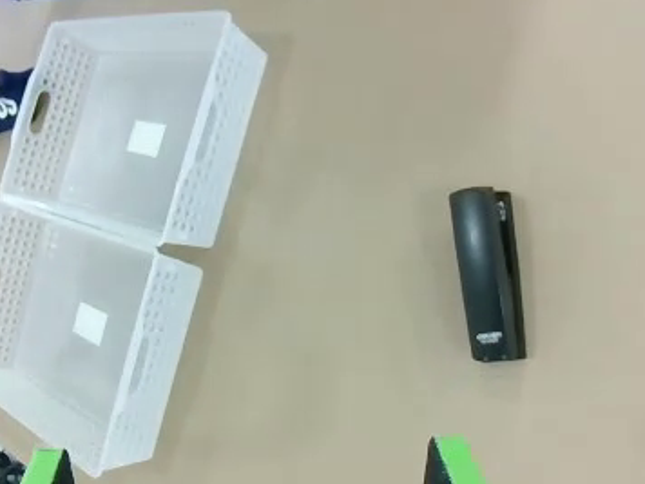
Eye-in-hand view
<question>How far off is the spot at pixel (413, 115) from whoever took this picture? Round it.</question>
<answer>0.52 m.</answer>
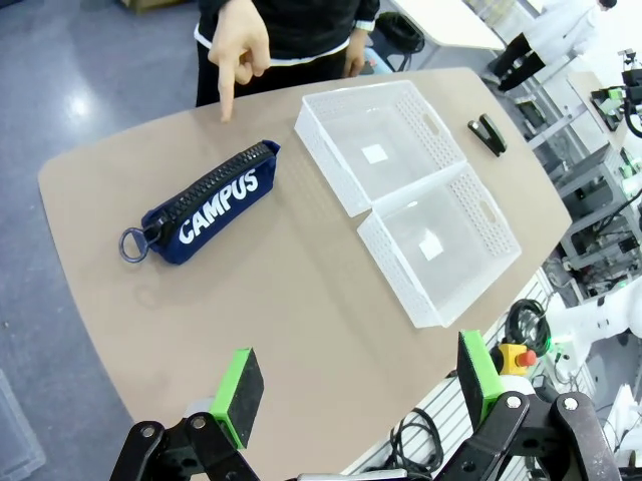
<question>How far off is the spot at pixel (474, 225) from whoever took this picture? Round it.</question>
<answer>0.71 m.</answer>
